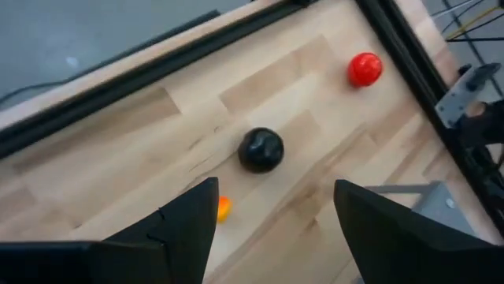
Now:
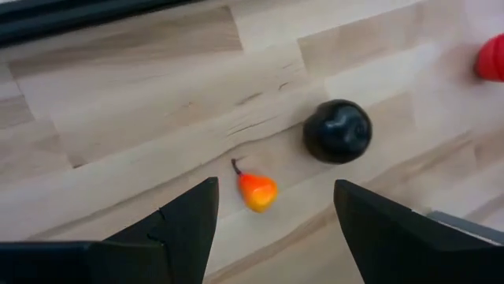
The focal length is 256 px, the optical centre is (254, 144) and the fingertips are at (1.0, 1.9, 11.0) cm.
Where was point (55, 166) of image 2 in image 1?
[59, 231]
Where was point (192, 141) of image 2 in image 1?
[162, 183]
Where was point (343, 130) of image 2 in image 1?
[263, 148]
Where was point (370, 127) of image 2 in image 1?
[281, 141]
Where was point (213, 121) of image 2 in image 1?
[173, 165]
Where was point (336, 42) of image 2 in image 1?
[246, 90]
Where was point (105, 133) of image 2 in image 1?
[96, 195]
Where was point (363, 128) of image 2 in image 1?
[276, 143]
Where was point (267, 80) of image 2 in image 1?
[204, 128]
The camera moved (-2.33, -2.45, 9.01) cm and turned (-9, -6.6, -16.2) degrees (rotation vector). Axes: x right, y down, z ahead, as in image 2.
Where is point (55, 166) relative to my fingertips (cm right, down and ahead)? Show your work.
In image 1: (59, 231)
Lens distortion: small
Corrected for the turn = (59, 231) rotated by (9, 6.6, 16.2) degrees = (96, 136)
Shift in x = 96 - 55 = 41 px
Pixels from centre = 96 - 254 = -158 px
Depth = (focal length · move right - pixels from centre · move ahead) / shift = (256 · (-2.33) - (-158) · 9.01) / 41 = (-596.48 - (-1423.58)) / 41 = 827.1 / 41 = 20.2 cm
Right of the camera ≈ -15.9 cm
Down from the camera ≈ 1.7 cm
Offset = (right, down, depth) - fingertips = (-15.9, 1.7, 20.2) - (1.0, 1.9, 11.0) = (-16.9, -0.2, 9.2) cm
Between the fingers? no
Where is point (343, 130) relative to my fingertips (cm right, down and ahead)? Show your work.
In image 1: (263, 148)
Lens distortion: small
Corrected for the turn = (263, 148) rotated by (9, 6.6, 16.2) degrees = (297, 114)
Shift in x = 297 - 343 = -46 px
Pixels from centre = 297 - 254 = 43 px
Depth = (focal length · move right - pixels from centre · move ahead) / shift = (256 · (-2.33) - 43 · 9.01) / (-46) = (-596.48 - 387.43) / (-46) = -983.91 / (-46) = 21.4 cm
Right of the camera = (x - centre x) · depth / focal length = (343 - 254) · 21.4 / 256 = 7.4 cm
Down from the camera = (y - centre y) · depth / focal length = (130 - 144) · 21.4 / 256 = -1.2 cm
Offset = (right, down, depth) - fingertips = (7.4, -1.2, 21.4) - (1.0, 1.9, 11.0) = (6.4, -3.1, 10.4) cm
Between the fingers? no
